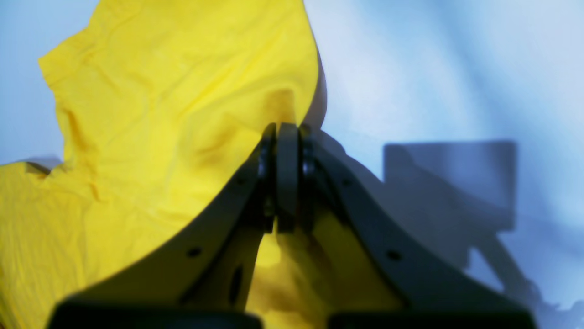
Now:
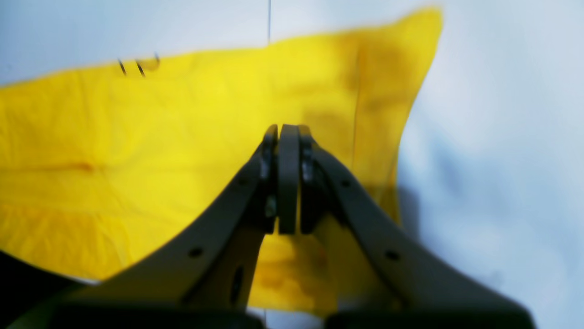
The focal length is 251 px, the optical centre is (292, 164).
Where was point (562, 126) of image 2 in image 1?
out of view
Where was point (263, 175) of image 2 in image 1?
on the gripper
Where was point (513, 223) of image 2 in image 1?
out of view
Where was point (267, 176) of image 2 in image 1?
on the gripper
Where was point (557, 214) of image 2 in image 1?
out of view
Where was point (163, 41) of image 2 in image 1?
out of view
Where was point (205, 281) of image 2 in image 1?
on the gripper
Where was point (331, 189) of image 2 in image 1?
on the gripper
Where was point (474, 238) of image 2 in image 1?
out of view
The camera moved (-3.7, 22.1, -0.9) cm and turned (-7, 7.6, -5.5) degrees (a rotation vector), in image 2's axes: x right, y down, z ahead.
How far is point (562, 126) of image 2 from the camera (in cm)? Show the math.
Same point in image 1: out of view, so can't triangulate
Depth by eye ≈ 13.7 cm
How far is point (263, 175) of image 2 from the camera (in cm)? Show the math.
Same point in image 1: it moves with the camera, so can't triangulate
Depth by eye ≈ 8.8 cm
